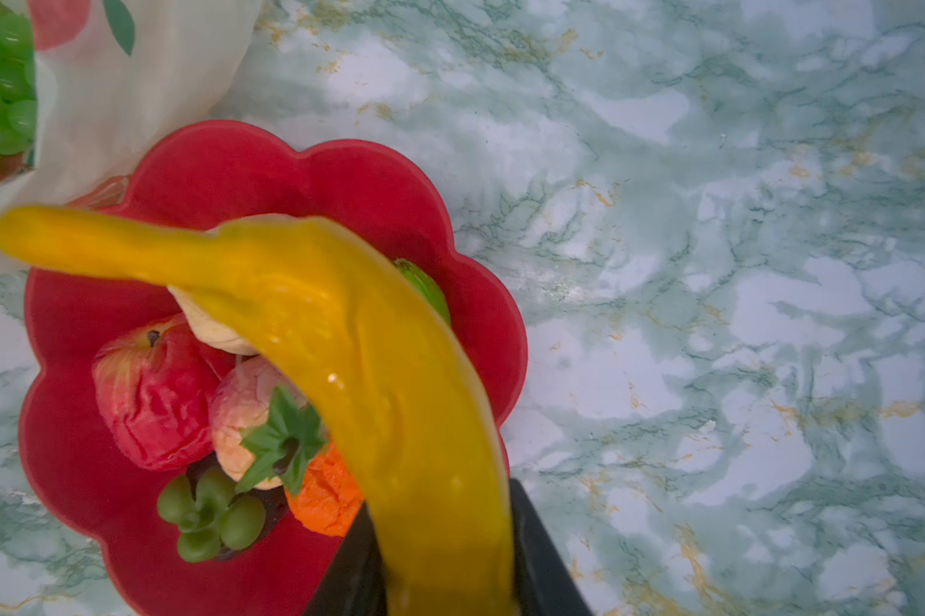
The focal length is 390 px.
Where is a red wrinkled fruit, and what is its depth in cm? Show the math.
Location: (155, 373)
Edge pixels: (133, 330), (188, 463)
Span in the image = sqrt((188 - 133)^2 + (463 - 330)^2) = 144 px
Physical span: about 6.8 cm
Distance = focal length * physical span / span in the image = 390 * 6.8 / 144 = 18.4 cm
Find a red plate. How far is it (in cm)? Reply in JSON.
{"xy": [221, 172], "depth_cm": 19.8}
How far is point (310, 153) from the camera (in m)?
0.19
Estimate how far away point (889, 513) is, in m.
0.27
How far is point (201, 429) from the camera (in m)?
0.19
